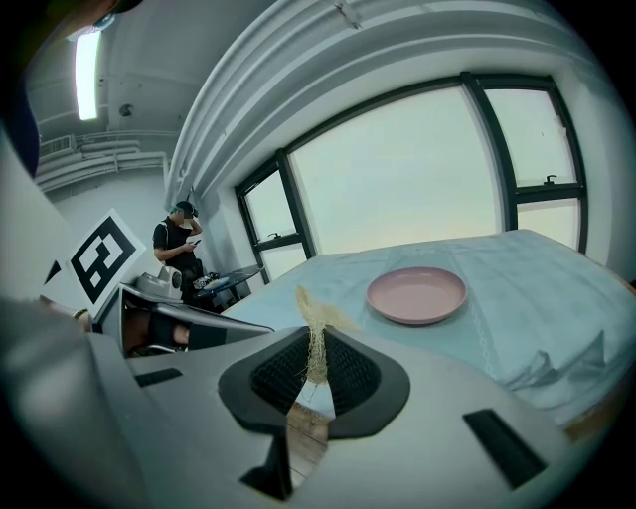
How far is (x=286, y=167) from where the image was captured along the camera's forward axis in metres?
1.328

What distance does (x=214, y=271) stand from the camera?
2177mm

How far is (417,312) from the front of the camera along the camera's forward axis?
29.5 cm

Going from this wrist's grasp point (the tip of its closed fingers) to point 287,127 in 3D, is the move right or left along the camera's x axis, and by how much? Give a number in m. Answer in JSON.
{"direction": "left", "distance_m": 0.230}

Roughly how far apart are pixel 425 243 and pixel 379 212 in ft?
1.575

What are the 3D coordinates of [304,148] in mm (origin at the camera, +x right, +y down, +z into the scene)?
(-126, -982, 1247)

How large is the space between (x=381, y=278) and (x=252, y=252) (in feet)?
6.260

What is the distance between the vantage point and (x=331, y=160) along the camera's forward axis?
3.807ft

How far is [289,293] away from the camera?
600 mm

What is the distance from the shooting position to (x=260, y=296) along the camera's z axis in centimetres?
64.6

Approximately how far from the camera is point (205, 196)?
6.214 feet

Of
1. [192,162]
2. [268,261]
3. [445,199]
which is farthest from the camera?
[268,261]

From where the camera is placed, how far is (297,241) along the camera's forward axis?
1597 millimetres

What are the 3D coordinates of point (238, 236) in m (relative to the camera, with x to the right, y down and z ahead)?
(-1.045, -0.217, 1.844)

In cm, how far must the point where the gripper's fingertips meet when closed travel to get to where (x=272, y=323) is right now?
37.2

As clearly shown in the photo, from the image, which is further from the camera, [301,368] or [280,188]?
[280,188]

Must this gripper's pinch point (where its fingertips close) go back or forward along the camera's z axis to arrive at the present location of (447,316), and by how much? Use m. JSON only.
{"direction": "forward", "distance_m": 0.119}

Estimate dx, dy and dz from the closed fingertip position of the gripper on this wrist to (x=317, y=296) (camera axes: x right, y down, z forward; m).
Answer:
(0.006, 0.102, 0.403)

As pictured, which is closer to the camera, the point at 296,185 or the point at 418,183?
the point at 418,183

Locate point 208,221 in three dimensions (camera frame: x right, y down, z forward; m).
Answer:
(-1.735, -0.495, 2.036)

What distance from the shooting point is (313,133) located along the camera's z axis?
1.090 metres

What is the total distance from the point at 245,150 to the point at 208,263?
73.41 inches

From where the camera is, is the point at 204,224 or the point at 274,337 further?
the point at 204,224

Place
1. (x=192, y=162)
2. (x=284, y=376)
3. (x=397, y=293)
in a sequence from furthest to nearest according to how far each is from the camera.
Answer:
(x=192, y=162) > (x=397, y=293) > (x=284, y=376)

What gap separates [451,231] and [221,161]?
230.4cm

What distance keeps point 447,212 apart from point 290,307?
1.132 m

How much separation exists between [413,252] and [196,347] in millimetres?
786
